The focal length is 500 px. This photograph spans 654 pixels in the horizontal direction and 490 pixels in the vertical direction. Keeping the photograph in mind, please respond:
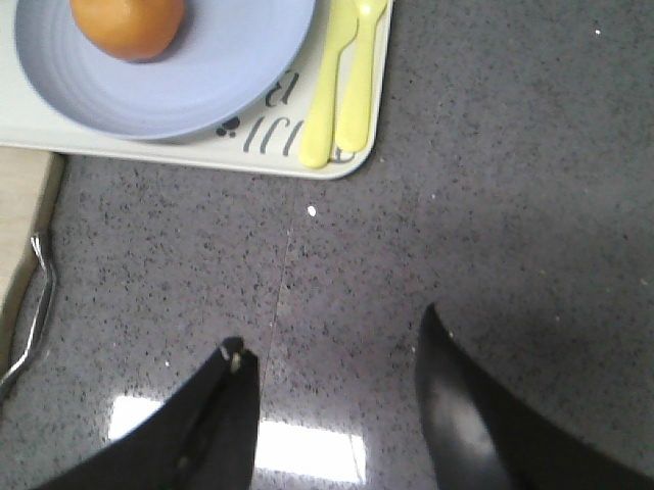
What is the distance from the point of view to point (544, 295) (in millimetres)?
316

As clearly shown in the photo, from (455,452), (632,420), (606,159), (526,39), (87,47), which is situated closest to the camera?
(455,452)

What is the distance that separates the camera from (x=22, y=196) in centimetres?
35.3

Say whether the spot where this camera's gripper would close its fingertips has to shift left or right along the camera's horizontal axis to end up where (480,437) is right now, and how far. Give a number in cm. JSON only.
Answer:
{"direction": "right", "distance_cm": 2.0}

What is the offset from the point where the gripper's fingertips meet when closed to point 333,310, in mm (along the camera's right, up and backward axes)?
(3, -18, -208)

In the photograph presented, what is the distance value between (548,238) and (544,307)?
0.04 meters

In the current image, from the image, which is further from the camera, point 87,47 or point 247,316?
point 87,47

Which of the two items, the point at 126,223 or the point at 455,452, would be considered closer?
the point at 455,452

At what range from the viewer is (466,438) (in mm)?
72

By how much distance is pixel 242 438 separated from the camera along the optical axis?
8.8 centimetres

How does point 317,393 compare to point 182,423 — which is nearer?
point 182,423

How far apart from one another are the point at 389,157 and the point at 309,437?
0.19 m

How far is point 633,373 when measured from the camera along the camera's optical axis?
300 millimetres

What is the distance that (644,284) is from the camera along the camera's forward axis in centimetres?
31.1

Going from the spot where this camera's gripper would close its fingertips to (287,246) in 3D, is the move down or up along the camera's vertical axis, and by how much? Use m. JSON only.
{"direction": "up", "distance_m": 0.023}

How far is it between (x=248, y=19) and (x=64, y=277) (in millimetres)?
231

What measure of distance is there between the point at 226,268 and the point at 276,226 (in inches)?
1.74

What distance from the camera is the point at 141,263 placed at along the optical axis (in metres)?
0.35

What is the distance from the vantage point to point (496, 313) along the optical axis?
0.32 m

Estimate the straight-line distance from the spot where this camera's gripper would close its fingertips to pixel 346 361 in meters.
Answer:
0.21

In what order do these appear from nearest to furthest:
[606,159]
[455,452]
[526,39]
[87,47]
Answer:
1. [455,452]
2. [606,159]
3. [526,39]
4. [87,47]

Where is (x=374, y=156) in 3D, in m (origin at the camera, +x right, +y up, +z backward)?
(0.035, 0.053, -0.348)

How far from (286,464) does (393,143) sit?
0.22 m

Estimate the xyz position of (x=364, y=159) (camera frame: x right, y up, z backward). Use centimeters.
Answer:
(2.7, 4.9, -33.4)

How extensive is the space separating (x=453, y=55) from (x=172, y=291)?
0.26 meters

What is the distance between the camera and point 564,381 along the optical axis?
0.994ft

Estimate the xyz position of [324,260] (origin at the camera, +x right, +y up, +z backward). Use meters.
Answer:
(0.000, -0.018, -0.333)
